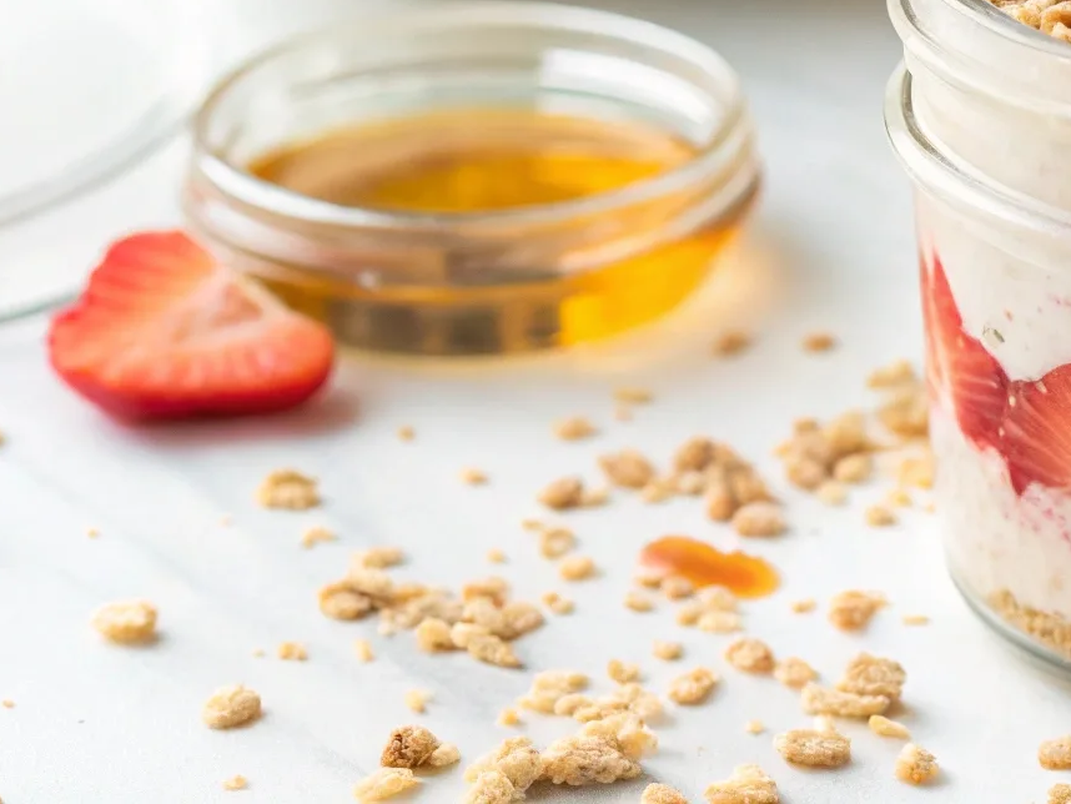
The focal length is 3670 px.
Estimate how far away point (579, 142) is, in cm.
51.7
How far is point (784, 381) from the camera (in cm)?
47.6
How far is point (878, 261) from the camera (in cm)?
50.4
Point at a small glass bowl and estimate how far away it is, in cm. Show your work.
Location: (478, 249)
Edge pixels: (187, 185), (759, 171)
Apparent size = sqrt((759 - 187)**2 + (185 - 171)**2) = 572 px
True size ~ 7.6 cm
Distance from the camera = focal length * true size / apparent size = 3670 * 7.6 / 572 = 48.8 cm
